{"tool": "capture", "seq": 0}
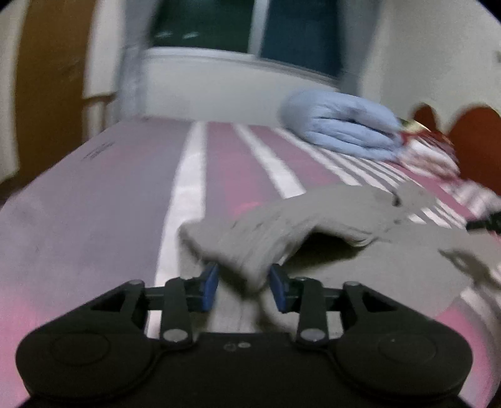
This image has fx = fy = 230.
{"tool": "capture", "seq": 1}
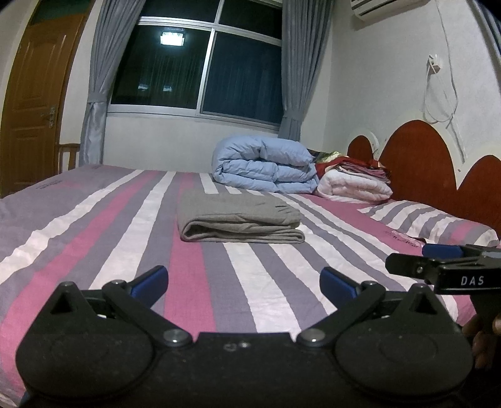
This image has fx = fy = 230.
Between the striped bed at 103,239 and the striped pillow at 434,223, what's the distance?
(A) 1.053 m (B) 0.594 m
(A) 1.053 m
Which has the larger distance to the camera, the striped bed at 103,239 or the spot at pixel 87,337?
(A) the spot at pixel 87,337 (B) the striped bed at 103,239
(B) the striped bed at 103,239
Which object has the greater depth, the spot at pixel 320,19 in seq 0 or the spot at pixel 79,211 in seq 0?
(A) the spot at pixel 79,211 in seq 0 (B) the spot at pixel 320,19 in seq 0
(B) the spot at pixel 320,19 in seq 0
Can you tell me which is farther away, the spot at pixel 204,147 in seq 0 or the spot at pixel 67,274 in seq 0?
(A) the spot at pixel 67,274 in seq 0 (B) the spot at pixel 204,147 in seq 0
(B) the spot at pixel 204,147 in seq 0
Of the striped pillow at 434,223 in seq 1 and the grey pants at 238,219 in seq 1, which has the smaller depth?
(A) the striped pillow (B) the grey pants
(B) the grey pants
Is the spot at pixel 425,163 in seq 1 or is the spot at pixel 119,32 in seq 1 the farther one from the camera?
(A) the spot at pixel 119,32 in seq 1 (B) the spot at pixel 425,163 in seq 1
(A) the spot at pixel 119,32 in seq 1
